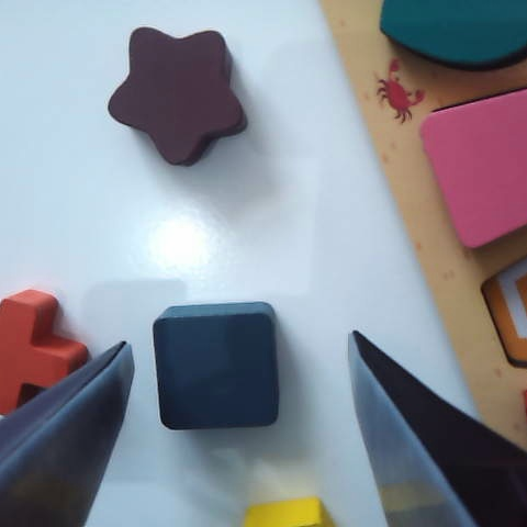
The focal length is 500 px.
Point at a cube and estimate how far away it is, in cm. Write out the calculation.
Location: (216, 363)
Edge pixels: (212, 305), (220, 427)
Span in pixels = √((220 − 212)² + (427 − 305)²) = 122 px
Real span ≈ 3.4 cm
Distance from the camera = focal length × real span / span in pixels = 500 × 3.4 / 122 = 13.9 cm
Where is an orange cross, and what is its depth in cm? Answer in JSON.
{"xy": [17, 349], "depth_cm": 13.6}
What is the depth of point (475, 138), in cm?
11.1
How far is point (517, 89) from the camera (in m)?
0.11
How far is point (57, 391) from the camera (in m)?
0.11
